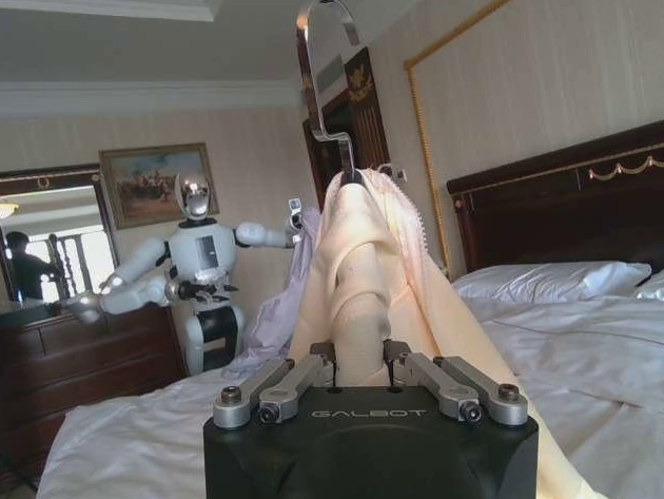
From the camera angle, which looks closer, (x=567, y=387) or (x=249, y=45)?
(x=567, y=387)

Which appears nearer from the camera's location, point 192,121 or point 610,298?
point 610,298

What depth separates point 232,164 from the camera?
12.099 ft

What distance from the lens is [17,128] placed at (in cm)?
295.3

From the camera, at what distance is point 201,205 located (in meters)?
1.783

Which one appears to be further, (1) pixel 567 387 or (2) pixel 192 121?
(2) pixel 192 121

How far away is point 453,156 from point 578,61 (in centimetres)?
81.6

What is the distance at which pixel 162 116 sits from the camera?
3429 mm

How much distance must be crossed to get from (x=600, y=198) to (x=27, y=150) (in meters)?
3.581

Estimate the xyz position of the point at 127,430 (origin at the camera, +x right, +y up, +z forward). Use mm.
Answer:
(-578, -512, 1156)

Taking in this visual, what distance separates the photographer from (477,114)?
227.6 cm

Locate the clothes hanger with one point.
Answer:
[312, 90]

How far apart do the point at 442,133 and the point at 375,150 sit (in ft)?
2.161

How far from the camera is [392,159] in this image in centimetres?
297.6

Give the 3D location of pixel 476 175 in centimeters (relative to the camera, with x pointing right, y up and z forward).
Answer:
(79.7, 40.5, 227.8)

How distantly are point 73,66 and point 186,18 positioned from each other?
0.946 meters

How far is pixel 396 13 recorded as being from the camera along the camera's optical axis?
2640mm

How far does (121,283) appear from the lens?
1673mm
